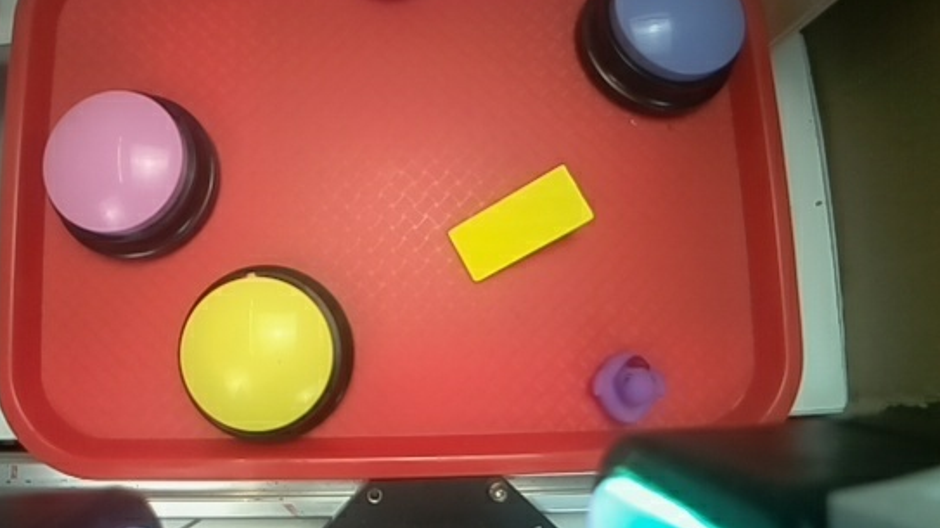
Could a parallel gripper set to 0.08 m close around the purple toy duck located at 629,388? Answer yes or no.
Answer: Yes.
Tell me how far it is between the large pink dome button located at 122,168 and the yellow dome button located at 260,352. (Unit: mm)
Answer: 110 mm.
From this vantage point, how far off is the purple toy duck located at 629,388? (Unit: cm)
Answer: 28.4 cm.
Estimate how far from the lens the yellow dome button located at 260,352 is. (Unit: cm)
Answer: 25.8 cm.
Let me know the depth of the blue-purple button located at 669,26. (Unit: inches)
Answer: 10.7 in.
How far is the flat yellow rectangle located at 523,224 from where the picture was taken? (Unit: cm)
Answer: 28.3 cm.
